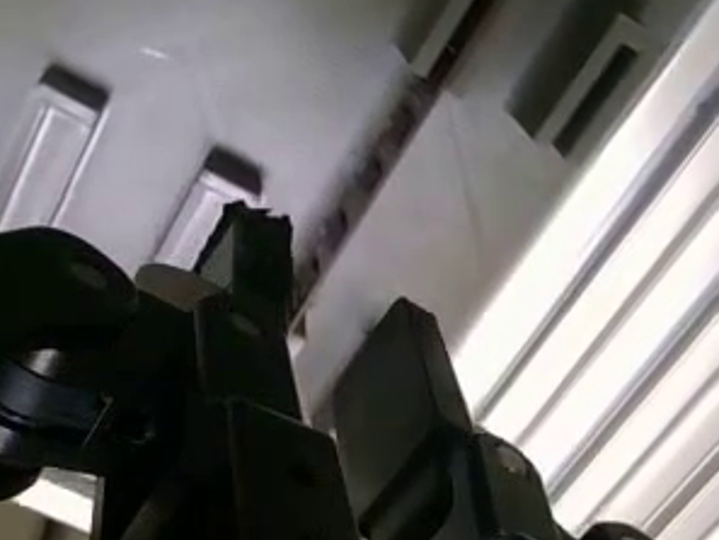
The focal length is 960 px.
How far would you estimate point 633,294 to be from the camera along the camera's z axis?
0.294 meters

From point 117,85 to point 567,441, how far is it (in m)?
0.179

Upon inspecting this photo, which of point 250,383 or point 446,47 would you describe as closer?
point 250,383

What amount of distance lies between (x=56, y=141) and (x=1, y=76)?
2.2 centimetres

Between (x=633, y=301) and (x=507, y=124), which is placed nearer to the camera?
(x=507, y=124)

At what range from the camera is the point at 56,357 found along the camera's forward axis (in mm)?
93

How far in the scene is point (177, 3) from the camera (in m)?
0.244

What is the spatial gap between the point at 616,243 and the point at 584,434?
67mm

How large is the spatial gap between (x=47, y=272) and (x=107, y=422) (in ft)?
0.056

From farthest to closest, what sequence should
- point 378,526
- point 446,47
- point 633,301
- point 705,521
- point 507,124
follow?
point 705,521 > point 633,301 > point 507,124 > point 446,47 > point 378,526

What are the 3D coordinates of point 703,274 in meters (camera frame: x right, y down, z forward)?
(0.102, 0.002, 0.293)

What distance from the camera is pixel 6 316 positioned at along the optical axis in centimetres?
9.1

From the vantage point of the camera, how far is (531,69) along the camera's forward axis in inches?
10.12

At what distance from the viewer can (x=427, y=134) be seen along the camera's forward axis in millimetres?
262

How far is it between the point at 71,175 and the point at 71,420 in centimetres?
17.1

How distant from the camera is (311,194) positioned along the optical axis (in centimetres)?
26.7

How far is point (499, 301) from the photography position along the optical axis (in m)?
0.293

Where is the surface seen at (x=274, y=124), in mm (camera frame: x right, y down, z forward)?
(-23, -38, 259)

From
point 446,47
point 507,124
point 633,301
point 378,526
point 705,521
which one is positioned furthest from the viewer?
point 705,521

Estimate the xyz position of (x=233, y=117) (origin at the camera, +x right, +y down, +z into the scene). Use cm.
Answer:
(-3.4, -4.0, 25.7)

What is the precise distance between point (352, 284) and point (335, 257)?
12 mm

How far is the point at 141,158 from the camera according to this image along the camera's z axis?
259mm

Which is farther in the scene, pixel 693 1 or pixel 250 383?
pixel 693 1
